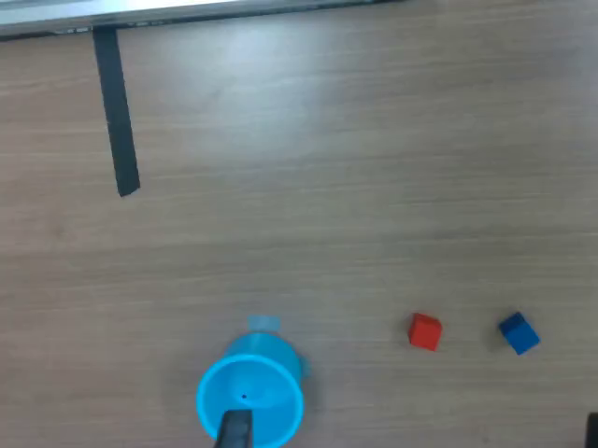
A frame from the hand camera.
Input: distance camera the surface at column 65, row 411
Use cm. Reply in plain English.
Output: It's 63.0 centimetres away.
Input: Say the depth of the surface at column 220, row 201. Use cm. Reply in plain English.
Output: That's 56.5 centimetres.
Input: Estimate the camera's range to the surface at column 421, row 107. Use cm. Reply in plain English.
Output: About 53.0 centimetres from the camera.
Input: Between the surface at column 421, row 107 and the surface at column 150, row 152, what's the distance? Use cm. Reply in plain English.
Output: 26.3 centimetres
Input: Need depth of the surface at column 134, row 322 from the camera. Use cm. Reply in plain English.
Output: Its depth is about 60.1 centimetres.
